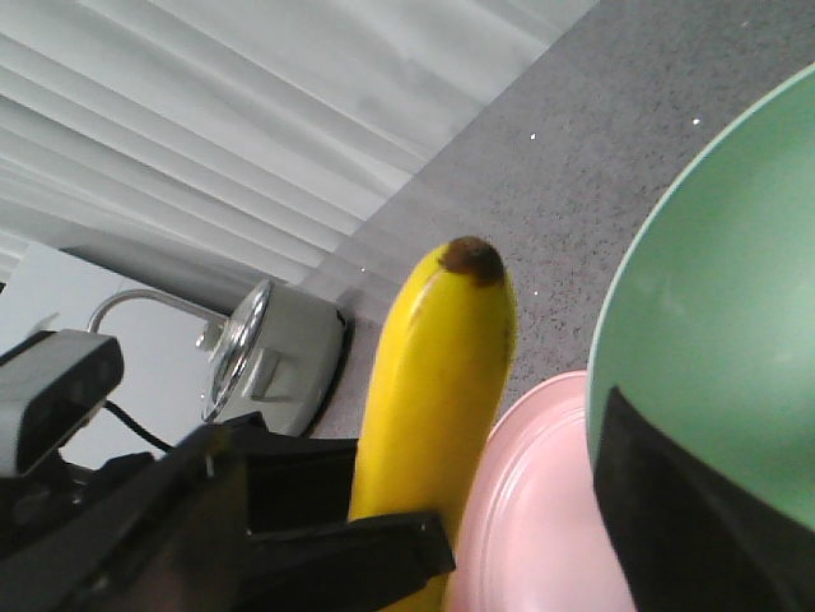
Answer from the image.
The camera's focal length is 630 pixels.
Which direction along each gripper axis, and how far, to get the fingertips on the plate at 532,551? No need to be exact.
Right by 3 in, down by 8 in and forward by 8 in
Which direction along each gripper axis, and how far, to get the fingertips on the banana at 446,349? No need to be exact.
Right by 0 in, up by 0 in and forward by 2 in
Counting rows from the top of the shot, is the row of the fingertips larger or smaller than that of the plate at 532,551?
Smaller
